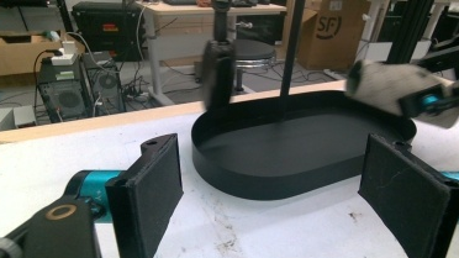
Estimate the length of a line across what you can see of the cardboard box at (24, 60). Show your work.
Real span ≈ 34.9 cm
Endpoints: (24, 33), (24, 84)
Span in the image = 84 - 33 = 51 px
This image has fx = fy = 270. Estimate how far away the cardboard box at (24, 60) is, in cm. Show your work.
Distance from the camera = focal length * real span / span in the image = 270 * 34.9 / 51 = 184.8 cm
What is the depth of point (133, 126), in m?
0.35
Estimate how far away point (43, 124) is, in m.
1.30
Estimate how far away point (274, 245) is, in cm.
21.8
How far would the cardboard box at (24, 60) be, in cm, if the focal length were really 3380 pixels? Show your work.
Distance from the camera = focal length * real span / span in the image = 3380 * 34.9 / 51 = 2313.0 cm
